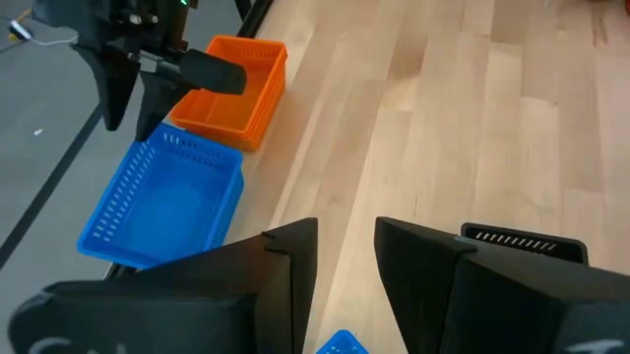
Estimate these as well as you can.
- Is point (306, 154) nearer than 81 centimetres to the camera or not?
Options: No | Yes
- Yes
